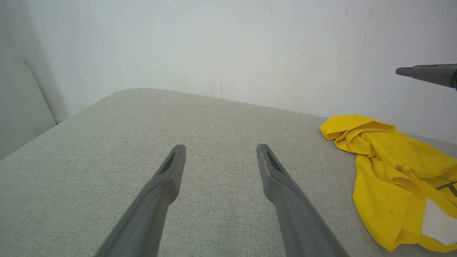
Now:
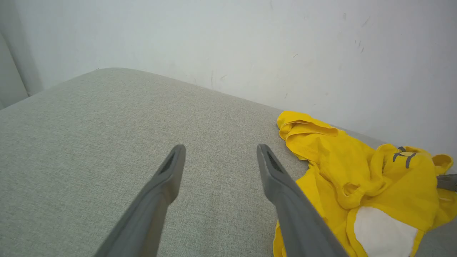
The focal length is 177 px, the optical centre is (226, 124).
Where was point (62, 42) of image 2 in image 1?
[82, 70]
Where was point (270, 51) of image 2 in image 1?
[276, 55]
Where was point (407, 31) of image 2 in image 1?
[414, 19]
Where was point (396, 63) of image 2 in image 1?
[406, 52]
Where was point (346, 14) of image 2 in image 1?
[347, 10]
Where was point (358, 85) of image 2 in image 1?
[370, 78]
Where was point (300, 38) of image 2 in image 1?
[304, 39]
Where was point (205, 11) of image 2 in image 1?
[209, 26]
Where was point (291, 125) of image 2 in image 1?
moved
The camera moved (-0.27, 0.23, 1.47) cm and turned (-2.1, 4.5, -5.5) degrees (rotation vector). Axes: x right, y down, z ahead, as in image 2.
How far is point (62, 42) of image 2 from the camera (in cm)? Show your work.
Match in image 1: (82, 70)
Lens distortion: too large to triangulate
Depth ≈ 61.2 cm
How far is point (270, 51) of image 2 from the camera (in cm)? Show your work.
Match in image 1: (276, 55)
Lens distortion: small
With the camera's turn undone = (276, 55) rotated by (2.1, -4.5, 5.5) degrees = (269, 53)
Disparity in y = 53 - 51 = 2 px, too small to triangulate
Depth ≈ 53.4 cm
